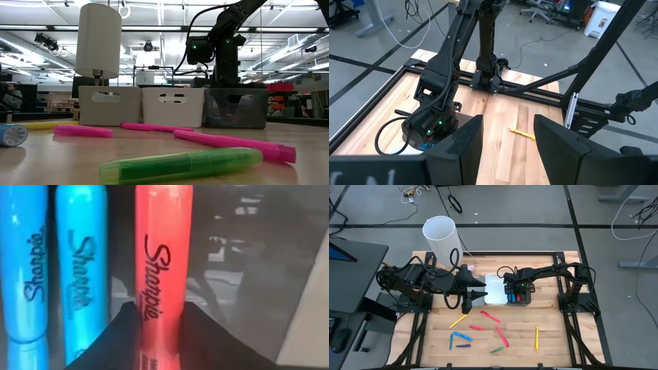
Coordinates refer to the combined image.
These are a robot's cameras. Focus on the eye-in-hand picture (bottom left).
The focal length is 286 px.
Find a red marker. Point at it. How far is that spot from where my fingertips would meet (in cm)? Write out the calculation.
Where the fingertips would meet: at (154, 316), depth: about 10.9 cm
Red marker: at (161, 283), depth: about 9.0 cm
Forward = object depth - fingertip depth = 9.0 - 10.9 = -1.9 cm
Right of the fingertips: about 0.0 cm
Down from the fingertips: about -1.4 cm
Distance = sqrt(forward^2 + right^2 + down^2) = sqrt((-1.9)^2 + 0.0^2 + (-1.4)^2) = 2.4 cm
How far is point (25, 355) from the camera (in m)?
0.118
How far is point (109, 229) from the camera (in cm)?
11.3
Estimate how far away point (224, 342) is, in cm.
7.2
